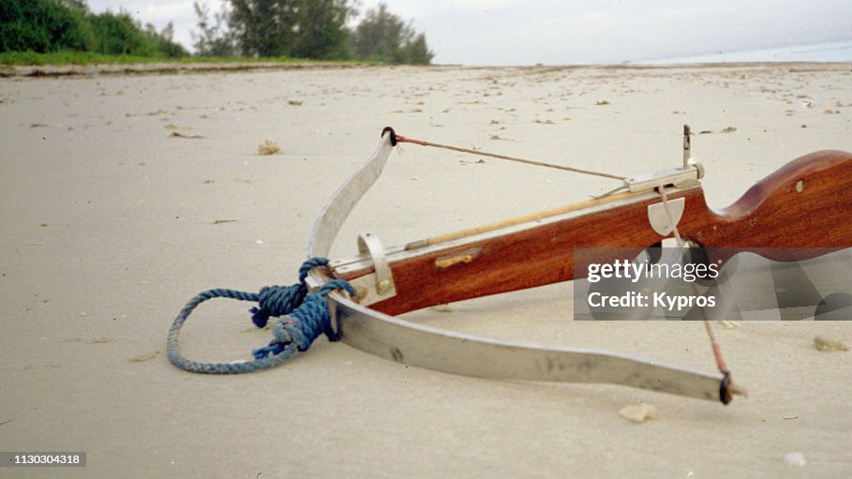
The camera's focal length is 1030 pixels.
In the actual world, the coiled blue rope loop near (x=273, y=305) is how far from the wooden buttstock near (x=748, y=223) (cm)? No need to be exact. Roughly 51 centimeters
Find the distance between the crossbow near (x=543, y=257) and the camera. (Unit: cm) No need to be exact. Roughly 105 centimeters
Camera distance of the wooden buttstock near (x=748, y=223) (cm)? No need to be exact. Roughly 110 centimeters
